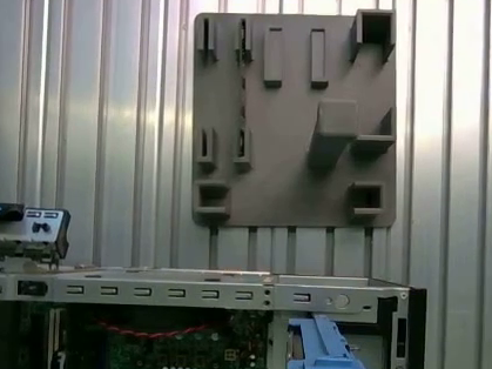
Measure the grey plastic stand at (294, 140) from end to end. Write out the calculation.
Actual size ≈ 21.3 cm
Endpoints: (294, 15), (294, 225)
Size in pixels = 225 - 15 = 210 px
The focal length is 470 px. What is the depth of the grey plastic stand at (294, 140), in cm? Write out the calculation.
Distance from the camera = focal length * actual size / size in pixels = 470 * 21.3 / 210 = 47.7 cm
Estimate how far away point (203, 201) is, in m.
0.447
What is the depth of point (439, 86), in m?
0.486
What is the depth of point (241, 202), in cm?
46.7
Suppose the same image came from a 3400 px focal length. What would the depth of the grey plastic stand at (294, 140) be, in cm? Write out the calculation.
Distance from the camera = focal length * actual size / size in pixels = 3400 * 21.3 / 210 = 344.9 cm
